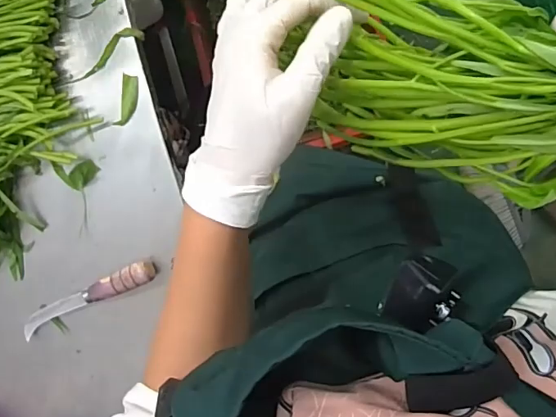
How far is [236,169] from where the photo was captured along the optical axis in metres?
0.27

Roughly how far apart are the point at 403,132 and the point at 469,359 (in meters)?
0.13

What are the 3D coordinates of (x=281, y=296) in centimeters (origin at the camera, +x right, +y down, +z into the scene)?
(0.3, 8.5, 48.0)

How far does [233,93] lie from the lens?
0.26 metres

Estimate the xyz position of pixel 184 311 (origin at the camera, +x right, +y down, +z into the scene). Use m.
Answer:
(-0.061, 0.068, 0.319)

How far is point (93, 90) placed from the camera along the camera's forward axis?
21.32 inches

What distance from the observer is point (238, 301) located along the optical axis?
31.6 cm

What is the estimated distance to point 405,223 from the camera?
0.45 m

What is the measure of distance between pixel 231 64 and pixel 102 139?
1.090ft

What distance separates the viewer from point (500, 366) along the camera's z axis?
0.740ft

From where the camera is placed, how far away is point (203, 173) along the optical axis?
28.3 centimetres

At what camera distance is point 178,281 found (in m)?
0.32

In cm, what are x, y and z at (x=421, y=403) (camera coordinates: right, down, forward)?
(7.1, 10.4, 24.0)

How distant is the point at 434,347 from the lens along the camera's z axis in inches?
8.64
